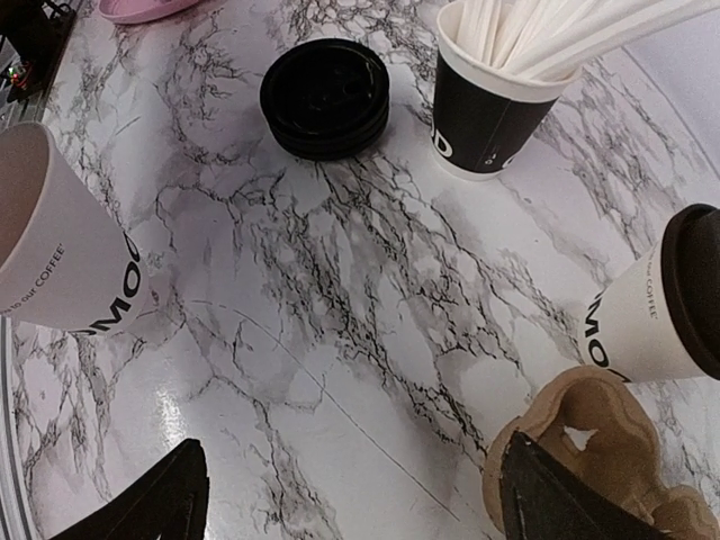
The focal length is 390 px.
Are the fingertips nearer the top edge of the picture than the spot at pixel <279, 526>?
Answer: Yes.
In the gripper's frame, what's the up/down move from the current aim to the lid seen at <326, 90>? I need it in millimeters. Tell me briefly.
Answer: It's 88mm up.
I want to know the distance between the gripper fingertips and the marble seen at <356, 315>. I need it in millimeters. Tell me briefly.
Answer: It's 143mm.
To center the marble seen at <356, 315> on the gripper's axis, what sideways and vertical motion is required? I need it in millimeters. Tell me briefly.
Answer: Go 3mm right and 41mm down.
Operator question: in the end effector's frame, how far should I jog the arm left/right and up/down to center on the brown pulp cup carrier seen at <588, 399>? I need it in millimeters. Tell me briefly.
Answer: You'd move 133mm right and 59mm down.
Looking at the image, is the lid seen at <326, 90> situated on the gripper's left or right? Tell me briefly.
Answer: My answer: left.
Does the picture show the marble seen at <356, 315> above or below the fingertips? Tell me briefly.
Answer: In the picture, the marble seen at <356, 315> is above the fingertips.
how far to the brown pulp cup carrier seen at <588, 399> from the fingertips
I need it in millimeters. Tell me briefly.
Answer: I'd put it at 161mm.
